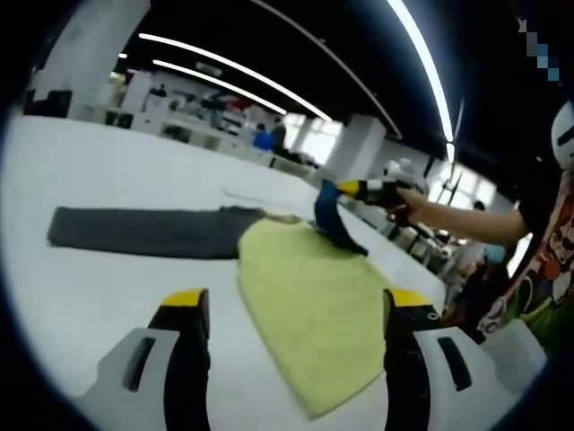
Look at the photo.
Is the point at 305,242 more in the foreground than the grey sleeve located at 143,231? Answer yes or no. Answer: No
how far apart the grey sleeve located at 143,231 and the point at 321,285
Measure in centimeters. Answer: 28.9
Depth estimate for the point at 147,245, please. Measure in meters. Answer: 0.190
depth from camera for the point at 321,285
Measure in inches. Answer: 11.7
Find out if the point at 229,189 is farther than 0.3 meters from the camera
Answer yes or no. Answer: Yes
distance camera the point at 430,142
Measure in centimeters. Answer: 355.9
